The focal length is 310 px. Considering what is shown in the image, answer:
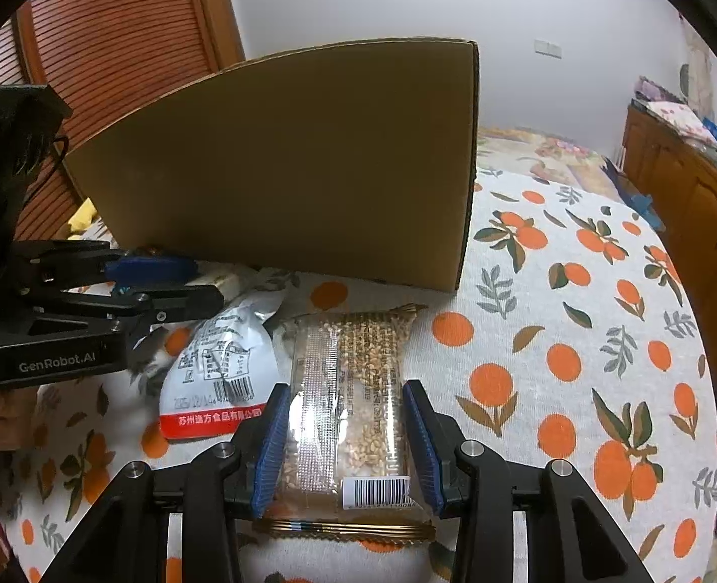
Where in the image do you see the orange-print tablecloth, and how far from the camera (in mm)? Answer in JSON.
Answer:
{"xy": [580, 341], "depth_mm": 130}

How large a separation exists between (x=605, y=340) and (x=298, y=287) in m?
0.179

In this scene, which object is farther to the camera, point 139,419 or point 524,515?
point 139,419

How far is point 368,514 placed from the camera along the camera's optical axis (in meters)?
0.080

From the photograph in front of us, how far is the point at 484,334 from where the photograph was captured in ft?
0.467

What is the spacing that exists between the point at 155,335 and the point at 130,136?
0.415 ft

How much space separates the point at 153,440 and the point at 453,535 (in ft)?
0.471

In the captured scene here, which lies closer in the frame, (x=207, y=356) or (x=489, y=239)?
(x=207, y=356)

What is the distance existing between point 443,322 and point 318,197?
8.5 centimetres

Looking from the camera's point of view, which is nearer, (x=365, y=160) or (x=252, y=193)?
(x=365, y=160)

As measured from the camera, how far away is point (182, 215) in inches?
6.89

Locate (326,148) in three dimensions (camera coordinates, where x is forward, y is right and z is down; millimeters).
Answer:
(117, -12, -59)

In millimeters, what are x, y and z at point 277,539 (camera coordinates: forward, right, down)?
(87, -30, 94)

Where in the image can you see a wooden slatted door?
(112, 53)

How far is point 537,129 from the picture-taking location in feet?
5.092

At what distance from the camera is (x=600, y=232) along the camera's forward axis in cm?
18.7

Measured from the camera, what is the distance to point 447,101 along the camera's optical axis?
0.089 metres

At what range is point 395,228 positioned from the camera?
0.459 feet

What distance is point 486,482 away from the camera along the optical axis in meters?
0.059
